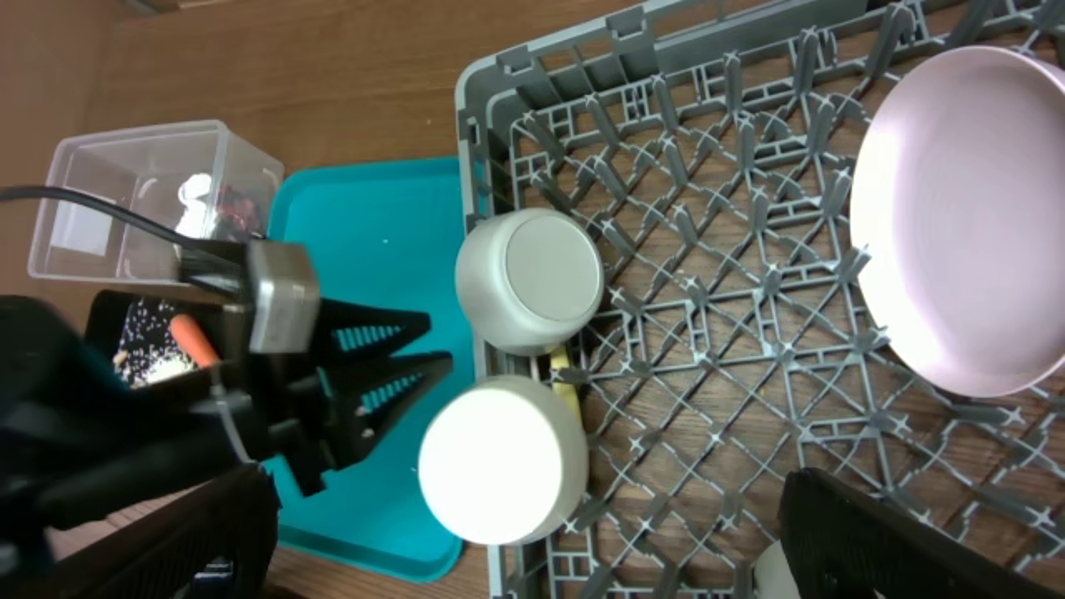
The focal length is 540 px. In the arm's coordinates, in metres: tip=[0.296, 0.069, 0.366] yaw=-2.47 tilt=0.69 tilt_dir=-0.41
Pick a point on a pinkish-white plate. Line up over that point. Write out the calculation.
Pinkish-white plate: pixel (959, 175)
Spot straight below the gripper: (693, 415)
Offset right in the image ~ 0.162 m
Offset up in the image ~ 0.143 m
Image right, in the arm's axes = (cos(yaw), sin(yaw)) = (cos(-2.47), sin(-2.47)) = (-0.783, -0.622)
Image up, in the arm's axes = (-sin(yaw), cos(yaw)) = (0.622, -0.783)
Move = offset right * image right + offset up * image up = 0.162 * (-0.783, -0.622) + 0.143 * (0.622, -0.783) = (-0.038, -0.213) m
Goal = tip + move = (0.296, 0.069) + (-0.038, -0.213) = (0.258, -0.144) m
Length of the move = sqrt((-0.038)**2 + (-0.213)**2) = 0.216 m
Lined up to begin with (within 0.02 m)? 0.216 >= 0.02, so no
